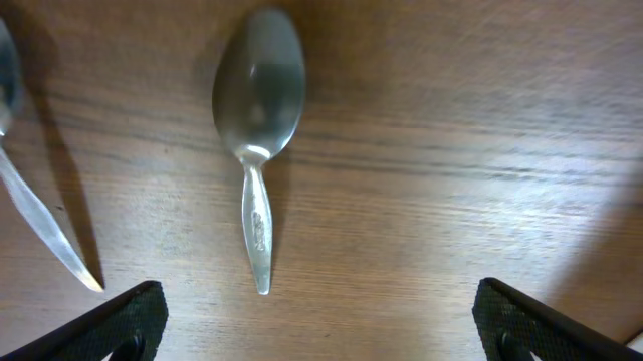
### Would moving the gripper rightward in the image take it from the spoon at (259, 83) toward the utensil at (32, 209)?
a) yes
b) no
b

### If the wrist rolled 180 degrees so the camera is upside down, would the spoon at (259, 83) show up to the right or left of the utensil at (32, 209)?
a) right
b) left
b

